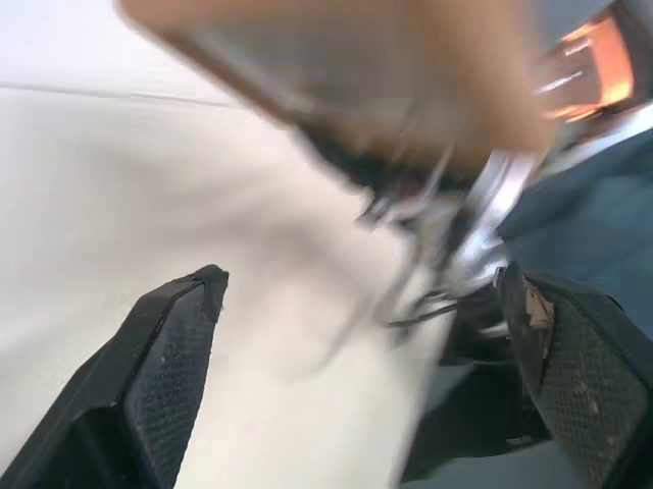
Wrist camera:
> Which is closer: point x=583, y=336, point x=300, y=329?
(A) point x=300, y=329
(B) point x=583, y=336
B
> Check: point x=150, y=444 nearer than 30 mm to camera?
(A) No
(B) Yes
A
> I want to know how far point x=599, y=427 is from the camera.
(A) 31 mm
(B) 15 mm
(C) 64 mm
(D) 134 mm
C
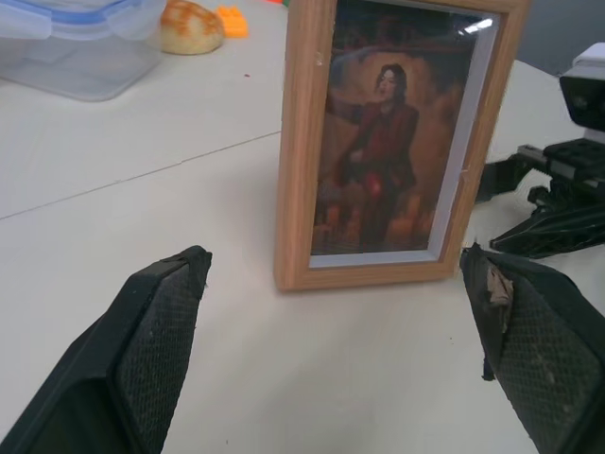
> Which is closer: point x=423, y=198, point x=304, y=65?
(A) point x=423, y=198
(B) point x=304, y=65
B
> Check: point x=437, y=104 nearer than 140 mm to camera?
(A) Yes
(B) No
B
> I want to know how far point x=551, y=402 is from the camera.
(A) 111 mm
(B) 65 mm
B
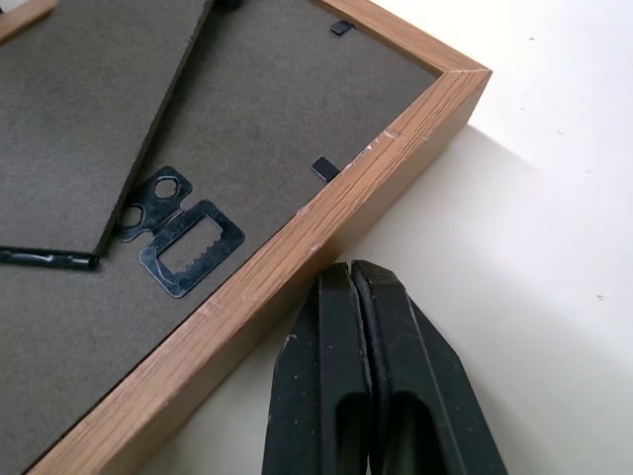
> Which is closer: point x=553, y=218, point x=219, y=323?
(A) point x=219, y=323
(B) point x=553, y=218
A
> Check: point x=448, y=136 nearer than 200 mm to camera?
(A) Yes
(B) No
A
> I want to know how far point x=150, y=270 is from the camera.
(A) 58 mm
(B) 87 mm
B
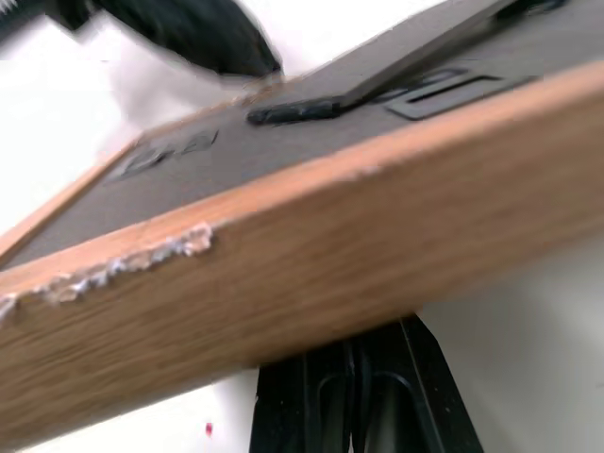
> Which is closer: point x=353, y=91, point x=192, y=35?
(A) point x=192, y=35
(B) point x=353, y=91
B
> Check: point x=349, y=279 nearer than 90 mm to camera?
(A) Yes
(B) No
A
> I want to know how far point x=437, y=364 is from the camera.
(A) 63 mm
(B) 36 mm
A
